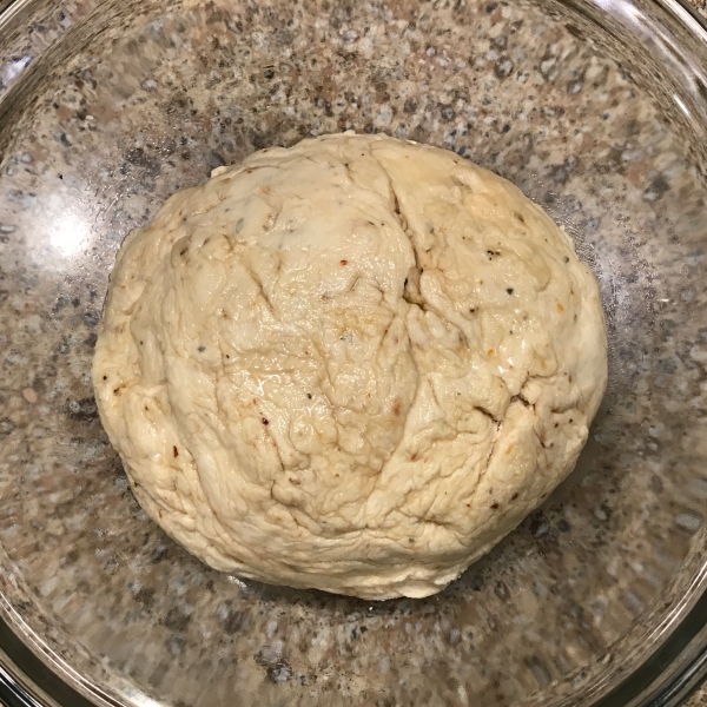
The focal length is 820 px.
point [83, 18] depth (centimetres): 30
deeper object, point [674, 418] vs the raw pizza dough at [348, 363]: point [674, 418]
depth reading for point [228, 80] (centimetres): 31
the raw pizza dough at [348, 363] to point [228, 80] dist (centimetres): 13
depth at point [100, 170] (centimetres): 31
